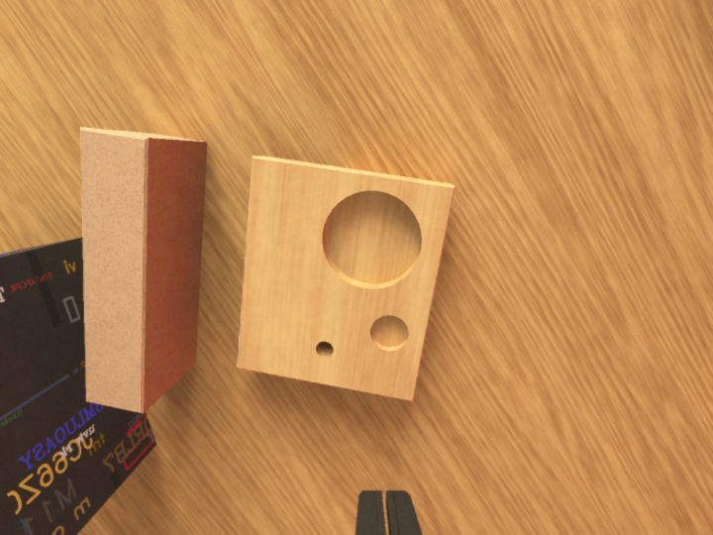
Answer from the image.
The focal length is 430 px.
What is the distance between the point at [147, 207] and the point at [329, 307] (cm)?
7
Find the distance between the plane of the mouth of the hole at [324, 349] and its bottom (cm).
1
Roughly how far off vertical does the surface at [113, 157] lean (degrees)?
90
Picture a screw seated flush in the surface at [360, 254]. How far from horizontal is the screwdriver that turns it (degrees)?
90
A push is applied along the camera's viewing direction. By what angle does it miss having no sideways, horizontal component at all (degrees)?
16
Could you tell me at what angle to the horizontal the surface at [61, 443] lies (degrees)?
90
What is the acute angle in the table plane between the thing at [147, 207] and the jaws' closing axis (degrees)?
82
